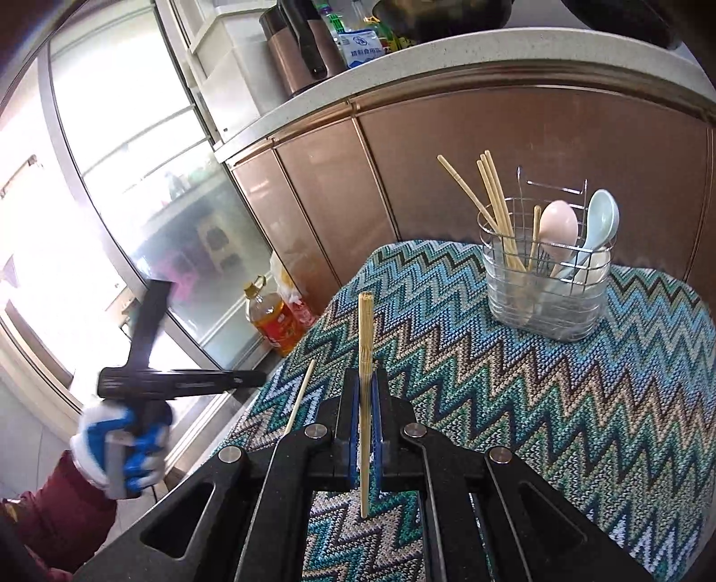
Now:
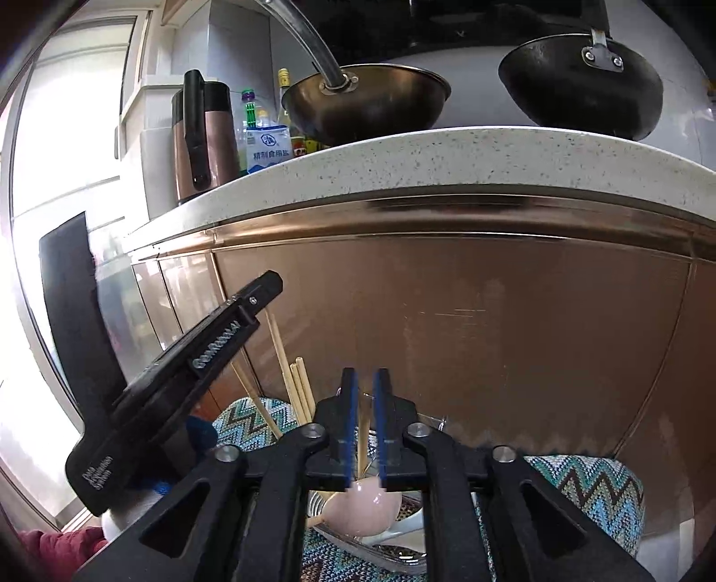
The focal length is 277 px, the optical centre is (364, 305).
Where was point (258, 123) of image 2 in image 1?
[345, 29]
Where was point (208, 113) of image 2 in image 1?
[309, 21]
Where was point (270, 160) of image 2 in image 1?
[367, 56]
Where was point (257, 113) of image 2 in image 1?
[341, 21]
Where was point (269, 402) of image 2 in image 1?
[410, 243]
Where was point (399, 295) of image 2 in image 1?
[528, 124]
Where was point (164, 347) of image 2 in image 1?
[273, 239]
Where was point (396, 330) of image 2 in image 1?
[527, 150]
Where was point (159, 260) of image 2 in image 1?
[277, 147]
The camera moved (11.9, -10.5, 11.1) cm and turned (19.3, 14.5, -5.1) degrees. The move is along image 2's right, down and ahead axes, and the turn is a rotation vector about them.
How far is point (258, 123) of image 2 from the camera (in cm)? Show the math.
In image 1: (345, 29)
Lens distortion: too large to triangulate
Depth ≈ 51.2 cm
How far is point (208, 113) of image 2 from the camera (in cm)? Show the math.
In image 1: (309, 21)
Lens distortion: too large to triangulate
Depth ≈ 36.3 cm
